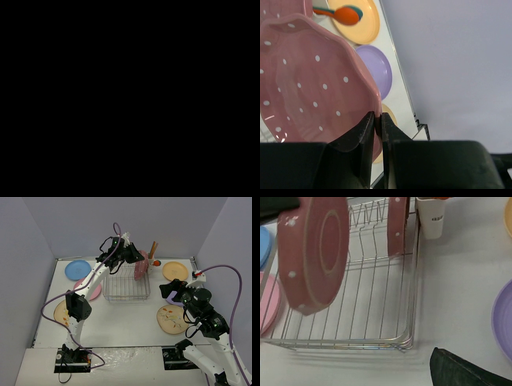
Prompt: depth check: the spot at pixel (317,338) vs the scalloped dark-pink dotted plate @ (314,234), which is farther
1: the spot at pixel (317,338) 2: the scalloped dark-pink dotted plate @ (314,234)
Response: 1

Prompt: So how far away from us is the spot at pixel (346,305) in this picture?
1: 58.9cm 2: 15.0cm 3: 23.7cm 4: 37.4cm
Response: 1

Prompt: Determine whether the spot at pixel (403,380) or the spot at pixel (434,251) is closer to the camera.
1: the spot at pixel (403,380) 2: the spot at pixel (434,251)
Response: 1

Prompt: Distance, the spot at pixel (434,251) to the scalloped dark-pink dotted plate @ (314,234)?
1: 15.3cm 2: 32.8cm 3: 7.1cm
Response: 2

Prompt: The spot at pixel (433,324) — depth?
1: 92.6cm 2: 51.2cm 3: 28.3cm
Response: 2

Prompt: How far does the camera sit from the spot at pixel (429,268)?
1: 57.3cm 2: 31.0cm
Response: 1

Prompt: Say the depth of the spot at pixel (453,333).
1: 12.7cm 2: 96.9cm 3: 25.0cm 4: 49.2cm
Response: 4

